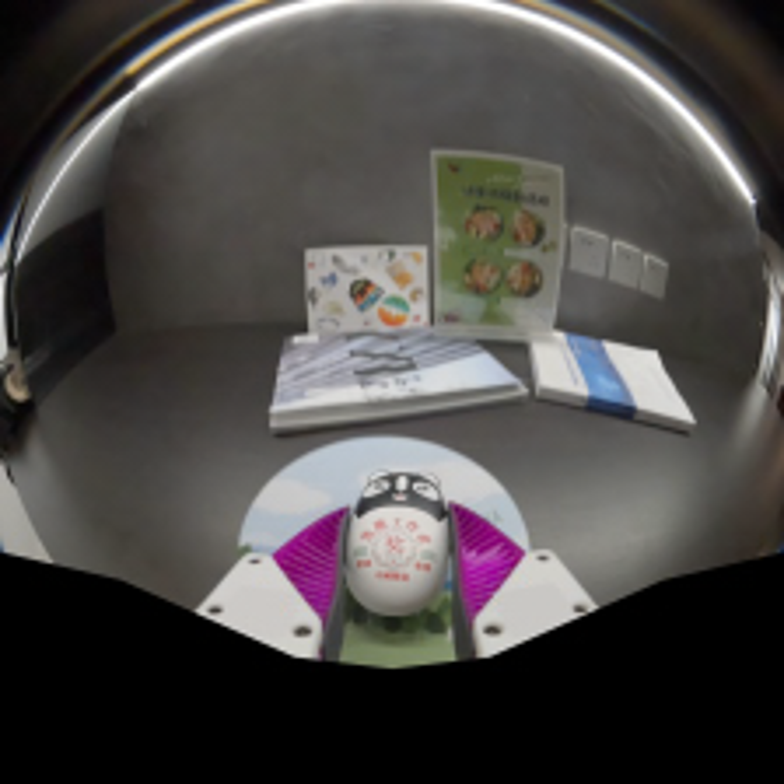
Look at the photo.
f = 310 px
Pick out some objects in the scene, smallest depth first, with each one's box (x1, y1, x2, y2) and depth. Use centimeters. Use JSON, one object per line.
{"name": "round printed mat", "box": [238, 438, 528, 553], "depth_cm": 25.5}
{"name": "white gray book", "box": [528, 332, 696, 430], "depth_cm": 36.6}
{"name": "white gray book", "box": [270, 329, 528, 434], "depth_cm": 37.5}
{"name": "green menu sign", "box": [430, 150, 564, 340], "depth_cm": 39.5}
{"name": "white wall socket", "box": [609, 242, 644, 290], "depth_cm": 44.8}
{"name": "white wall socket", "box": [570, 228, 609, 276], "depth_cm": 45.3}
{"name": "white illustrated card", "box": [304, 245, 430, 332], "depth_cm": 50.8}

